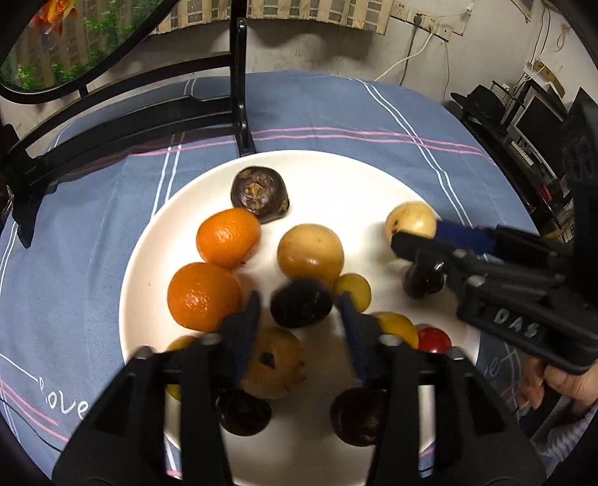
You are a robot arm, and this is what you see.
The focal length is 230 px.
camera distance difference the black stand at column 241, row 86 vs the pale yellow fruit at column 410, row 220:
2.0 inches
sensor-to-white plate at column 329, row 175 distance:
7.7 inches
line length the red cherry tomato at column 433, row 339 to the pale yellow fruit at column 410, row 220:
3.2 inches
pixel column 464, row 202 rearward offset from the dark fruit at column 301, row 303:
3.9 inches
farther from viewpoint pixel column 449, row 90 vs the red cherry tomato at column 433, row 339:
pixel column 449, row 90
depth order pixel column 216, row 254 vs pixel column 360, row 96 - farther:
pixel column 360, row 96
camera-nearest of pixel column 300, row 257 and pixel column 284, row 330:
pixel column 284, row 330
